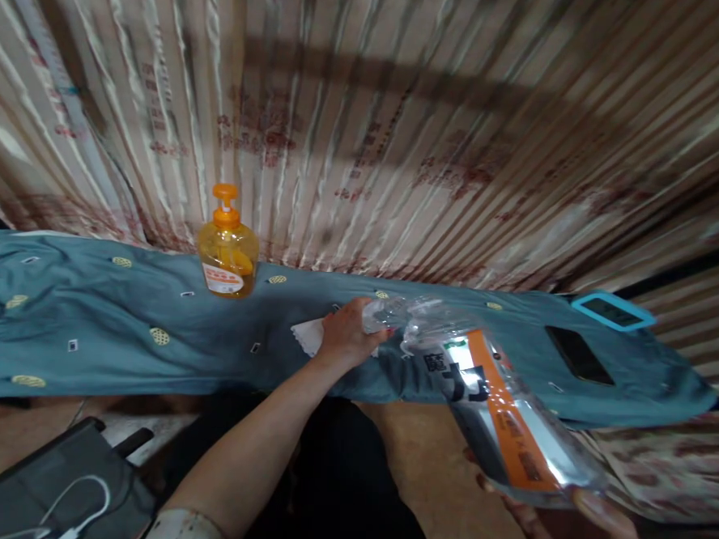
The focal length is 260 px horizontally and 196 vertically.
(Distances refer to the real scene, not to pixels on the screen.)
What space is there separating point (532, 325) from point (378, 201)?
60.7cm

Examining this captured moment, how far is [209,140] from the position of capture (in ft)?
2.33

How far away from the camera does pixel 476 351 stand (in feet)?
0.86

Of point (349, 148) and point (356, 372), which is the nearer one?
point (356, 372)

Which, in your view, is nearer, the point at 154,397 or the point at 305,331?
the point at 305,331

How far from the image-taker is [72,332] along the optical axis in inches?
12.14

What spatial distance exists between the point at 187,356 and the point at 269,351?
0.13 m

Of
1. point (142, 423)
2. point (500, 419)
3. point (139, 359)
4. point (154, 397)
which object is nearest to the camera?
point (500, 419)

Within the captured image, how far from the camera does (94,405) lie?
532 millimetres

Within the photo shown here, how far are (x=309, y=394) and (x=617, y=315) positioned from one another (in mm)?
901

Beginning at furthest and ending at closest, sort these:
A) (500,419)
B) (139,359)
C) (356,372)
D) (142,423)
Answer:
(142,423) → (356,372) → (139,359) → (500,419)

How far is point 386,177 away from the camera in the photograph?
2.665 ft

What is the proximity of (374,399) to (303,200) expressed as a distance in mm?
736

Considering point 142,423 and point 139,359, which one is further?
point 142,423

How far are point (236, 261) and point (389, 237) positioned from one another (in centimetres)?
65.3

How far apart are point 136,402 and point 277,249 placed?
77.1cm

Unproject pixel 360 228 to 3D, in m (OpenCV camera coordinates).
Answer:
(-0.004, -0.186, 0.941)

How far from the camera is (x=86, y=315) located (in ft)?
1.10

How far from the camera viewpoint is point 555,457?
22.6cm

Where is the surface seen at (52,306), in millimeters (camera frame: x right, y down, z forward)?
(-502, 78, 328)

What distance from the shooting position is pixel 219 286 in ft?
1.42

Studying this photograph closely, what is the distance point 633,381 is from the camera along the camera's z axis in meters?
0.66

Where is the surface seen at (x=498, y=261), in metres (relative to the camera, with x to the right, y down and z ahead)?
(0.570, -0.038, 1.261)
